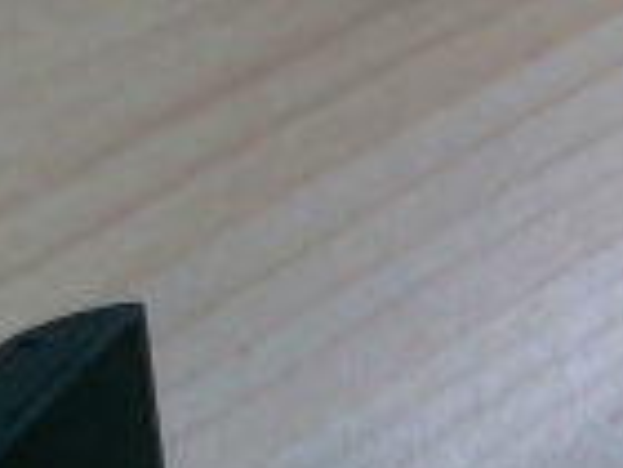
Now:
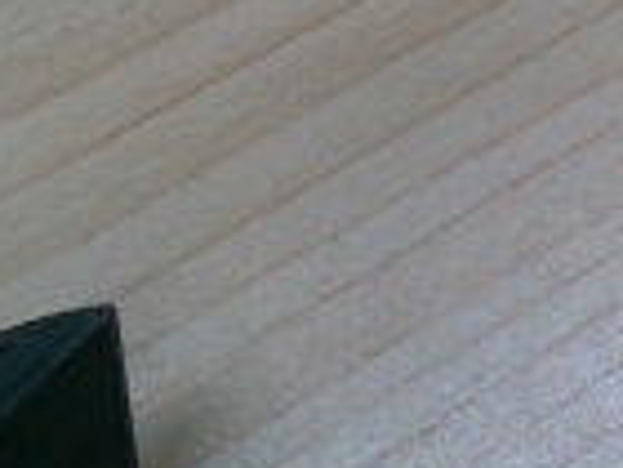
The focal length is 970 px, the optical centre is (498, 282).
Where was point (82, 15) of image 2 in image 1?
[15, 144]
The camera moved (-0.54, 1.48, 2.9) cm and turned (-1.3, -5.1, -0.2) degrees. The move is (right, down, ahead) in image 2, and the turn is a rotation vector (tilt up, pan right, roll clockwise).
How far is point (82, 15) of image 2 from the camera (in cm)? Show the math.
Match in image 1: (15, 144)
Lens distortion: small
Corrected for the turn = (15, 144) rotated by (1.3, 5.1, 0.2) degrees = (118, 126)
Disparity in y = 126 - 15 = 111 px
Pixels from centre = 126 - 282 = -156 px
Depth = (focal length * move down - pixels from centre * move ahead) / disparity = (970 * 1.48 - (-156) * 2.9) / 111 = (1435.6 - (-452.4)) / 111 = 1888 / 111 = 17.0 cm
